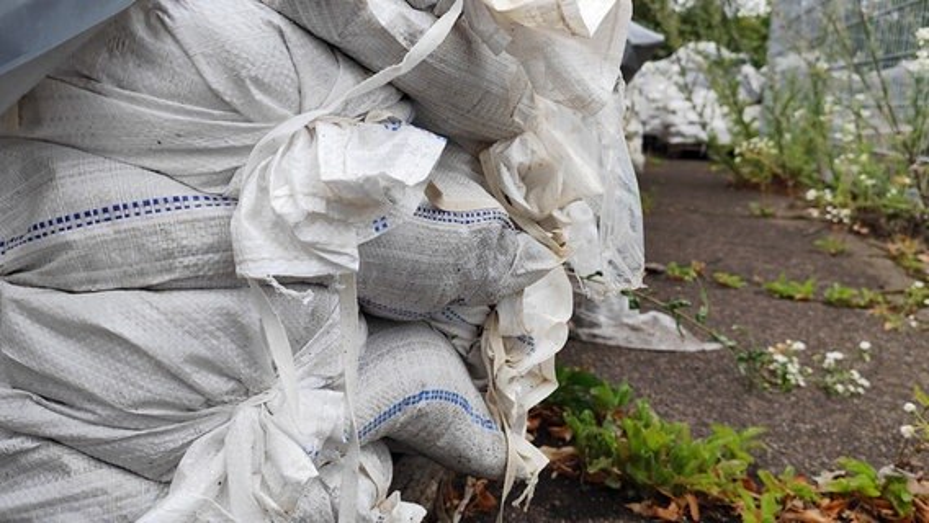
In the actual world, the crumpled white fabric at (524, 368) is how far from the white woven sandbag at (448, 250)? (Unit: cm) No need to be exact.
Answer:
31 cm
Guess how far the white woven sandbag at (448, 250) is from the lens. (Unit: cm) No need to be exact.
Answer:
200 cm
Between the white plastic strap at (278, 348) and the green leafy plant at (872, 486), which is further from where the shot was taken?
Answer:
the green leafy plant
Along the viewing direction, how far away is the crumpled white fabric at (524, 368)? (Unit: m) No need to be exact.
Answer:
2.24 m
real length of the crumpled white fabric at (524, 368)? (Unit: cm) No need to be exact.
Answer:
35 cm
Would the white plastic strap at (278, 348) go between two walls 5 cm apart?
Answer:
yes
